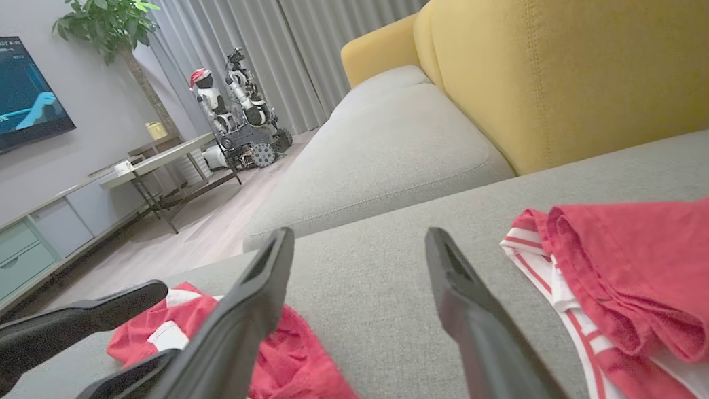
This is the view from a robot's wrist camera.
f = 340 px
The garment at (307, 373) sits 0.2 meters from the camera.
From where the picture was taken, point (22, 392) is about 0.4 meters away.
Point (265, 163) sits 2.9 meters from the camera.
